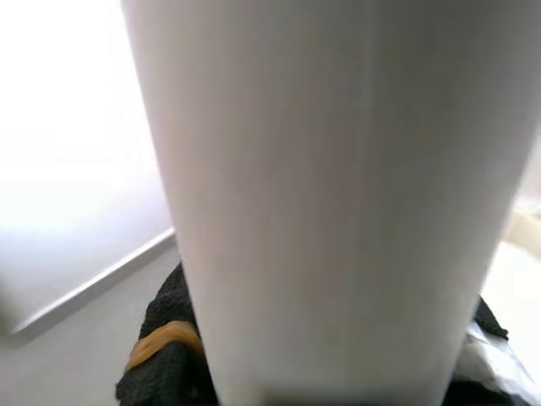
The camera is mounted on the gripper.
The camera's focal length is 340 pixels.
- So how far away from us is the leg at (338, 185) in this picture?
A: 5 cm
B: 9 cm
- A
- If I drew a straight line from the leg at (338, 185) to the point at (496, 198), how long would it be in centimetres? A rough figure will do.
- 3 cm
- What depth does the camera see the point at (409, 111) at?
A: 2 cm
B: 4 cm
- B
